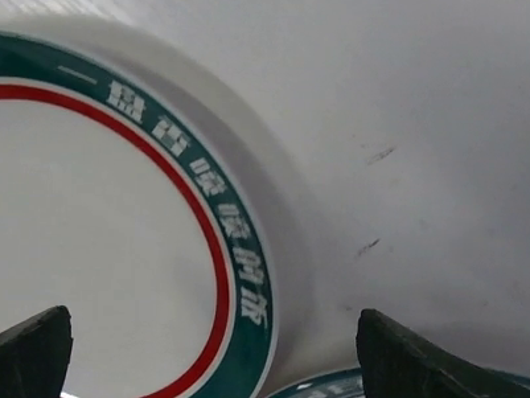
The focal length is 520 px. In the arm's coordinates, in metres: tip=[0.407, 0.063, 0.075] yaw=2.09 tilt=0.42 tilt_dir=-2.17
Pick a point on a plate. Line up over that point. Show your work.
Plate: pixel (3, 175)
Where the gripper would land: (238, 252)
Error right in the image ≈ -0.097 m
Error up in the image ≈ 0.018 m
Image right, in the arm's axes = (cos(yaw), sin(yaw)) = (cos(2.09), sin(2.09)) = (-0.496, 0.868)
Image up, in the arm's axes = (-sin(yaw), cos(yaw)) = (-0.868, -0.496)
Move = error right · image right + error up · image up = -0.097 · (-0.496, 0.868) + 0.018 · (-0.868, -0.496) = (0.032, -0.093) m
Target = tip + move = (0.407, 0.063) + (0.032, -0.093) = (0.439, -0.030) m
Length of the move = √(0.032² + (-0.093)²) = 0.098 m
Lined up to begin with (within 0.02 m)? 0.098 ≥ 0.02, so no
